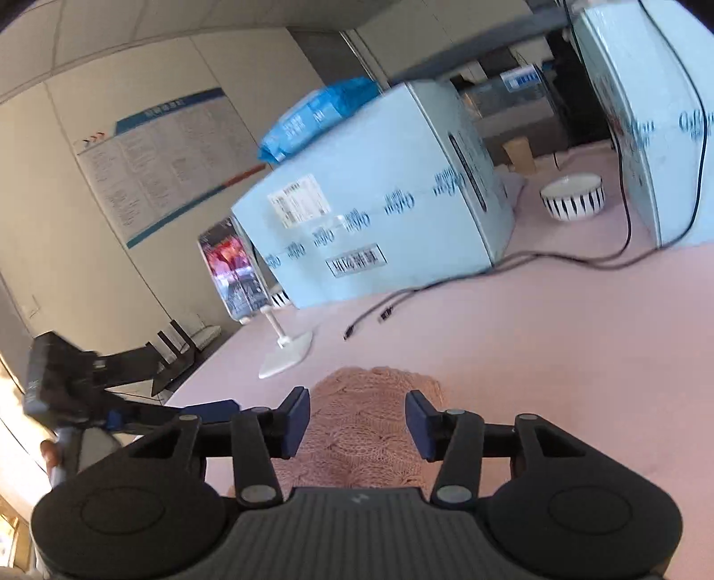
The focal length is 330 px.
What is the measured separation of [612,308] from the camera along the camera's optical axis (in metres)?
0.207

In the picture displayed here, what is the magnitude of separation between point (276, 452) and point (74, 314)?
5.826 feet

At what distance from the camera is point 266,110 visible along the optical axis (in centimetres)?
199.2

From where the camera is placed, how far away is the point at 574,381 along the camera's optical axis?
188mm

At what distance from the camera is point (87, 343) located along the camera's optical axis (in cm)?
126.0

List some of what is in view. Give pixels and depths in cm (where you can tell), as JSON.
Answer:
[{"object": "white stand", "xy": [287, 357], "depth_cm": 45.6}, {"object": "striped white bowl", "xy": [574, 196]}]

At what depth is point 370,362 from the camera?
0.339 metres

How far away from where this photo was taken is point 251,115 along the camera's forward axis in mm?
1916

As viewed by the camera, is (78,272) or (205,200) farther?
(205,200)

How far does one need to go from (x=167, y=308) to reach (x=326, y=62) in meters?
2.609

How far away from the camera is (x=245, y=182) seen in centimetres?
186.6

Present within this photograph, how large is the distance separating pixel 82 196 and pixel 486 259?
1.878 m

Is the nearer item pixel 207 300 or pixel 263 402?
pixel 263 402

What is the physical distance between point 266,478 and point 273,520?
0.015 metres

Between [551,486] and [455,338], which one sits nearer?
[551,486]

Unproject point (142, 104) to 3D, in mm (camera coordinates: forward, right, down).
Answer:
(1378, -1292, -1277)

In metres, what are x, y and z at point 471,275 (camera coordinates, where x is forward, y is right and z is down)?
(0.359, 0.125, -0.048)

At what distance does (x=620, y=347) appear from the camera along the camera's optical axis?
0.180 m
